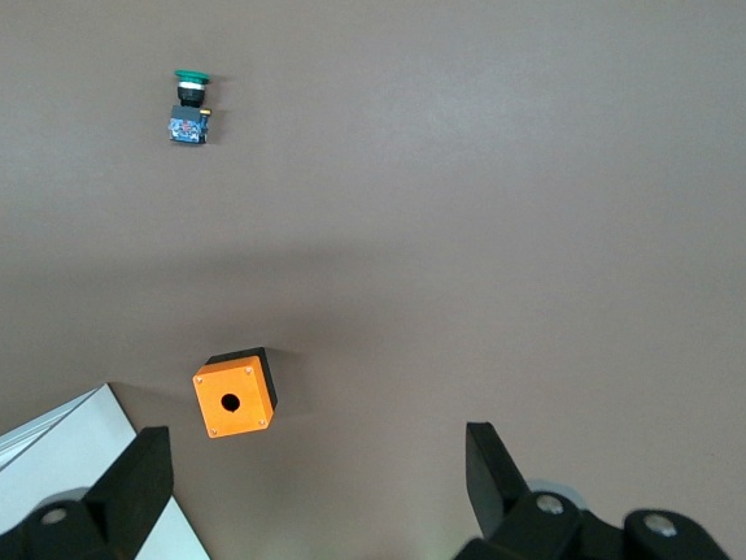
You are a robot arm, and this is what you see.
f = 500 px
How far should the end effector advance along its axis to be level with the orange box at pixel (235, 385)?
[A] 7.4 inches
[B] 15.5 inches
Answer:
B
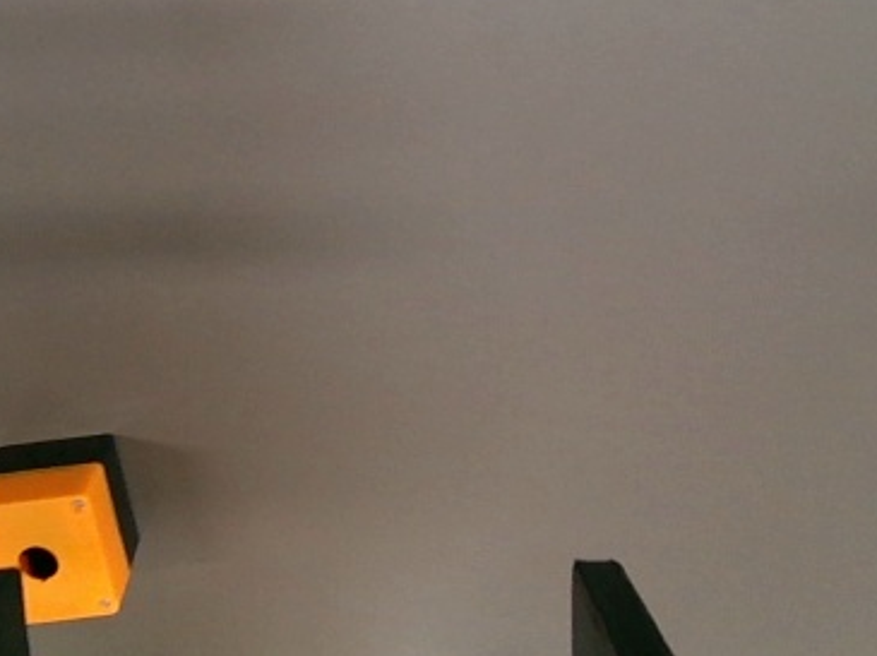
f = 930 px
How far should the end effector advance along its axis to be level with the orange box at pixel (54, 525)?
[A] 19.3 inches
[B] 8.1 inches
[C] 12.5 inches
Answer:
C
